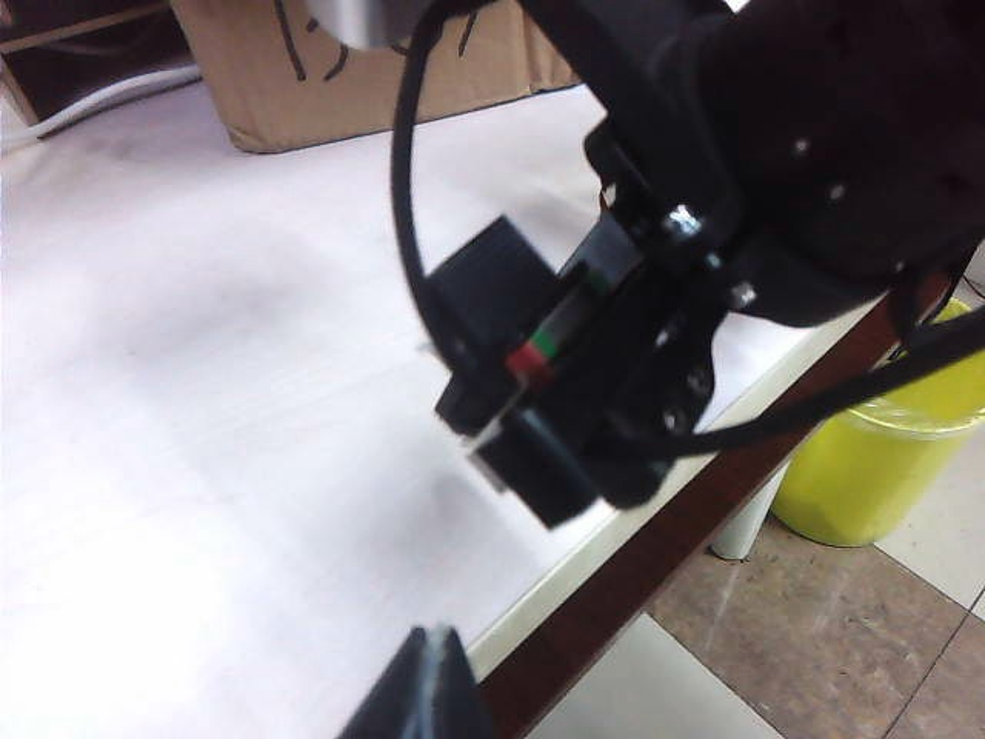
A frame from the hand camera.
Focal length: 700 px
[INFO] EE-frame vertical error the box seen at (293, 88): 3.8 centimetres up
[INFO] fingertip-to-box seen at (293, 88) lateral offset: 8.8 centimetres left
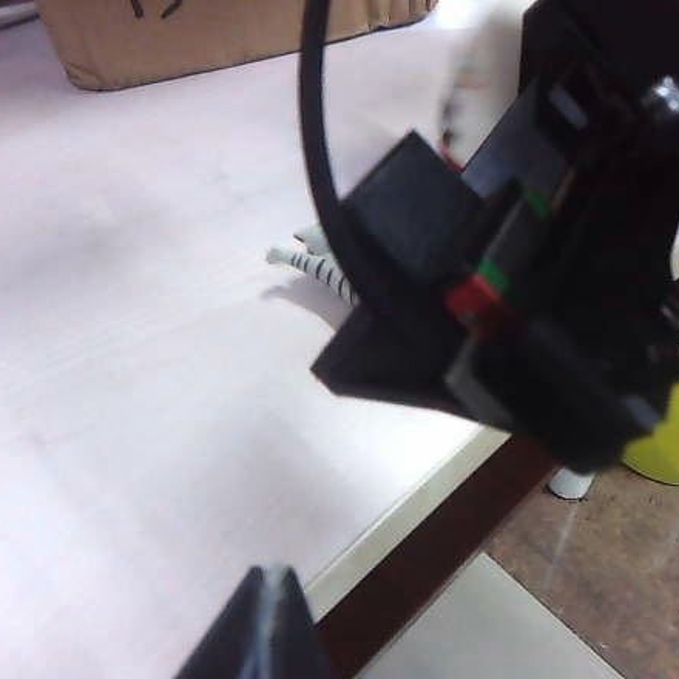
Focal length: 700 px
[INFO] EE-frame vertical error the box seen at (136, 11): 4.4 centimetres up
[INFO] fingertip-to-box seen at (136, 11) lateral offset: 8.4 centimetres left
